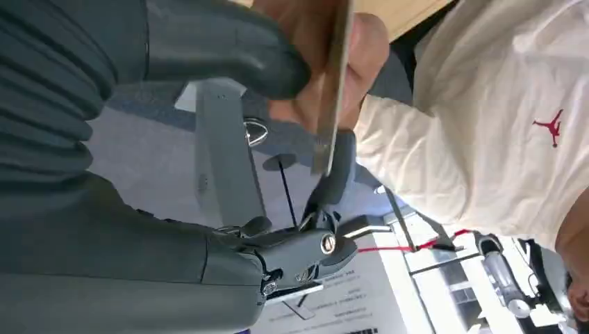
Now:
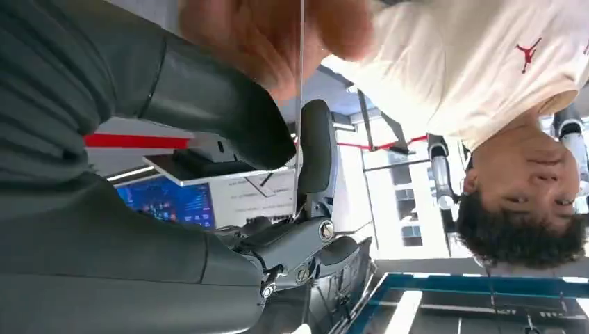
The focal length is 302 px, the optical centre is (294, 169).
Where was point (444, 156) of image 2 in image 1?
[499, 252]
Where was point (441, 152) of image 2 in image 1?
[493, 247]
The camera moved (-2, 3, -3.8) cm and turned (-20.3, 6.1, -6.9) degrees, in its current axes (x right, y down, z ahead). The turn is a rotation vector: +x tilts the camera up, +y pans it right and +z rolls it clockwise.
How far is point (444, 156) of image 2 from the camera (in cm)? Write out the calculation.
Same point in image 1: (499, 252)
Lens distortion: small
Without the rotation = (499, 252) rotated by (20.3, -6.1, 6.9) degrees = (444, 161)
Disparity in y = 161 − 156 = 5 px, too small to triangulate
Depth ≈ 165.3 cm
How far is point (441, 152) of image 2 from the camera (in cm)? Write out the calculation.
Same point in image 1: (493, 247)
Lens distortion: small
Without the rotation = (493, 247) rotated by (20.3, -6.1, 6.9) degrees = (440, 156)
Disparity in y = 156 − 152 = 4 px, too small to triangulate
Depth ≈ 165.0 cm
